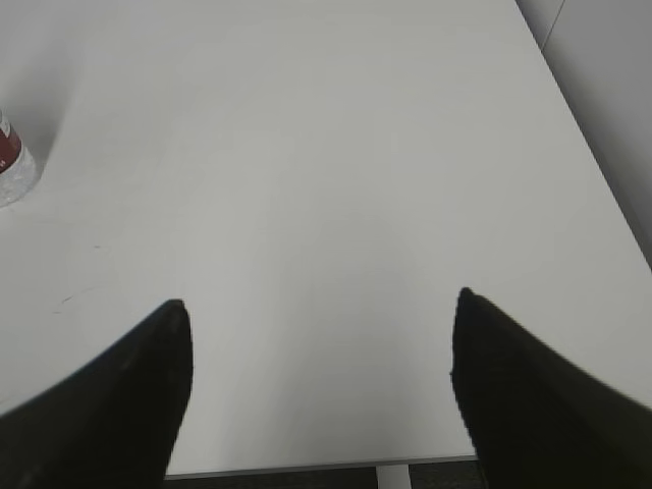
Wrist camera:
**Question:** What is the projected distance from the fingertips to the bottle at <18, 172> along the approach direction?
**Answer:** Ignoring sideways offset, the bottle at <18, 172> is ahead of the fingertips along the gripper's pointing direction by 28.6 centimetres.

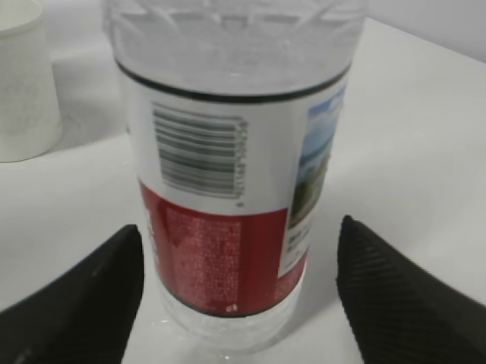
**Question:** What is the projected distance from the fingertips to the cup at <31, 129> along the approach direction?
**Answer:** Ignoring sideways offset, the cup at <31, 129> is ahead of the fingertips along the gripper's pointing direction by 12.5 centimetres.

